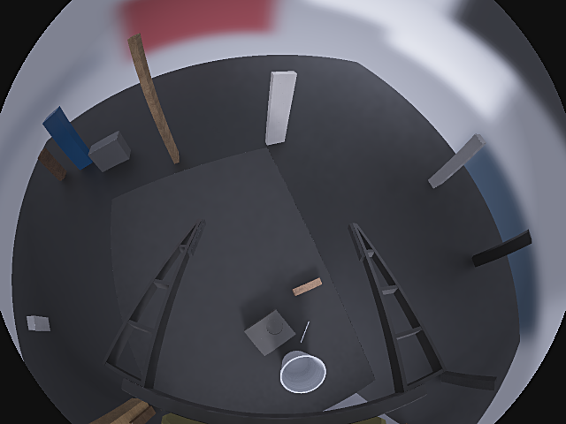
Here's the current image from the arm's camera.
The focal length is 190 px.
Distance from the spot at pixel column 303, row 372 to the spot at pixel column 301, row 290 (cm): 19.8
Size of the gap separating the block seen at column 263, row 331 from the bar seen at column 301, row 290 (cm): 5.2
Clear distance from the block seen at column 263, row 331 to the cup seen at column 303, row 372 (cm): 2.9
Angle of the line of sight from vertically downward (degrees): 27
